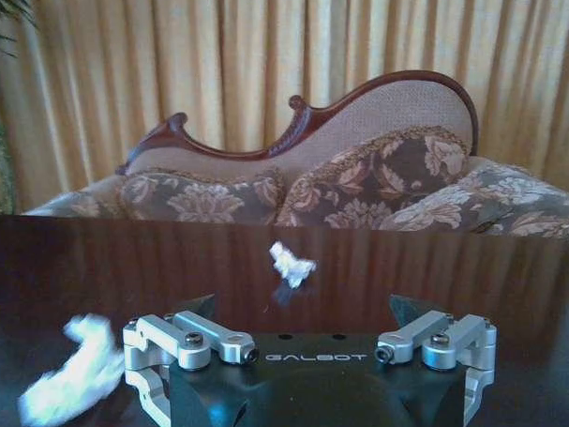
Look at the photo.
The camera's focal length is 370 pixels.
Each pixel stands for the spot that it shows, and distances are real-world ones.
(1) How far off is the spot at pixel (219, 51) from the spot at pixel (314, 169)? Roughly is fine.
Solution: 1.1 m
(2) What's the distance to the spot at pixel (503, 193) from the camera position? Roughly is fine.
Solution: 1.2 m
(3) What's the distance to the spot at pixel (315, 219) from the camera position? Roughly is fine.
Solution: 1.5 m
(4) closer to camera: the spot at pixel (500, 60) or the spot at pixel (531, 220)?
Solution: The spot at pixel (531, 220)
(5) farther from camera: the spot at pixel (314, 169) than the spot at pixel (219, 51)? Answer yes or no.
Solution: No
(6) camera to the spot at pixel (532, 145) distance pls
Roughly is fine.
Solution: 2.1 m
